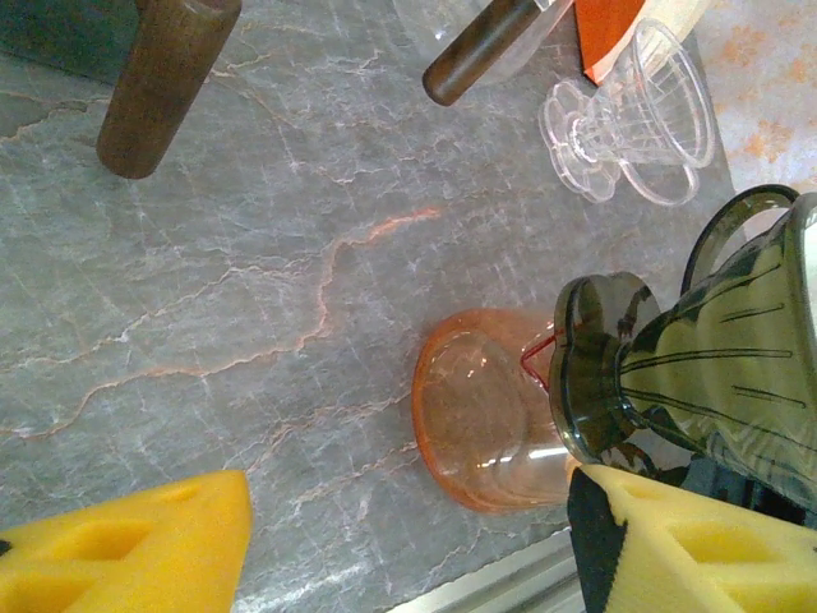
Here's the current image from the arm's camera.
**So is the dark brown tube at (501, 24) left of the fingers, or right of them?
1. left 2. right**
2. right

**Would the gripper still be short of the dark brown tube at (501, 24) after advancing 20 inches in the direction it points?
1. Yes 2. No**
2. No

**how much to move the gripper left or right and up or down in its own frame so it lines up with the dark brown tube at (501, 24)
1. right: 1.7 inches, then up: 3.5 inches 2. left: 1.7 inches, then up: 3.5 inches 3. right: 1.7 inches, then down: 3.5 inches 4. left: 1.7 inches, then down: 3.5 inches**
1. right: 1.7 inches, then up: 3.5 inches

